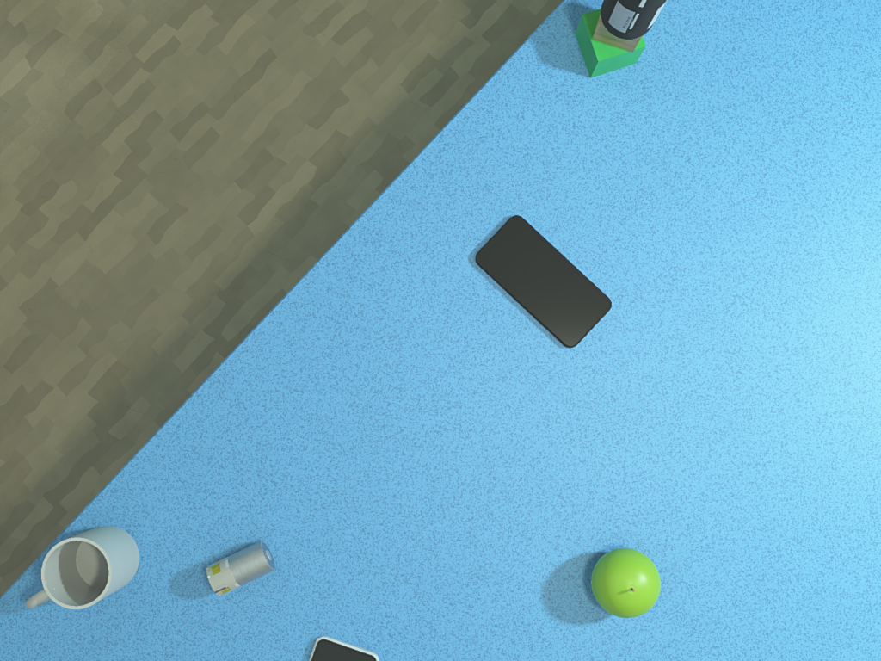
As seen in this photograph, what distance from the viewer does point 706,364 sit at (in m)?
1.003

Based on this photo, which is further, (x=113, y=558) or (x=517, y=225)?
(x=517, y=225)

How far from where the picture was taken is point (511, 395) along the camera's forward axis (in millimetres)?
1001

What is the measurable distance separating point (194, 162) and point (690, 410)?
3.431 feet

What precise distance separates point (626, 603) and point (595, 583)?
36mm

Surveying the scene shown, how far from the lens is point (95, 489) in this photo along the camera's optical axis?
5.391ft

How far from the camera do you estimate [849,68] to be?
102.4 centimetres

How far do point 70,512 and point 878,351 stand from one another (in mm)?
1302

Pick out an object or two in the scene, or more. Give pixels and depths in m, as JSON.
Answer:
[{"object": "battery", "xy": [240, 568], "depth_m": 0.956}]

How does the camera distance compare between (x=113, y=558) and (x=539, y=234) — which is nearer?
(x=113, y=558)

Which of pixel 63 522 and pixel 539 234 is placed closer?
pixel 539 234

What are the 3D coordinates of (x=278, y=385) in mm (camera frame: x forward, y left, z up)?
(1002, 170, -57)

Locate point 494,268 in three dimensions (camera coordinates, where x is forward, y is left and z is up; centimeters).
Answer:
(100.1, -5.6, 6.5)

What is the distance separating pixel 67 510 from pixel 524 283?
1.036m

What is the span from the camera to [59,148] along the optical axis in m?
1.683

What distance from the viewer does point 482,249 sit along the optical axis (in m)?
1.003

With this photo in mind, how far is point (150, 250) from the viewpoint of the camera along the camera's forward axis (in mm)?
1671

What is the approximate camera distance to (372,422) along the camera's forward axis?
99.9cm
